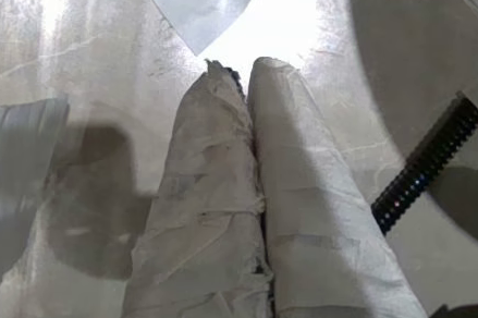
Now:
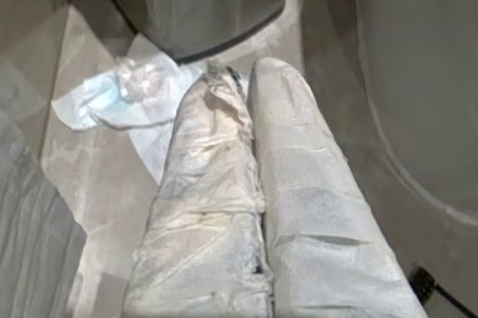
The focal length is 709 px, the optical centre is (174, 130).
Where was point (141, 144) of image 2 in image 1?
out of view
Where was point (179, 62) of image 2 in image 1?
out of view
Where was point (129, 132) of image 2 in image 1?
out of view
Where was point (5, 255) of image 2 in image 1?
out of view
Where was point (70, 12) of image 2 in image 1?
out of view
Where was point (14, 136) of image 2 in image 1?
out of view
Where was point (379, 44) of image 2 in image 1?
out of view
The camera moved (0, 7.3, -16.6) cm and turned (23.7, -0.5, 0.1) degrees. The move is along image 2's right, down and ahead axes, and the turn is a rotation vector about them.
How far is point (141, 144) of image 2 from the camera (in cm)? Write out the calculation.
Match in image 1: out of view, so can't triangulate
Depth by eye ≈ 77.1 cm
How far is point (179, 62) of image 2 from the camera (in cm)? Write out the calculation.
Match in image 1: out of view, so can't triangulate
Depth by eye ≈ 79.5 cm
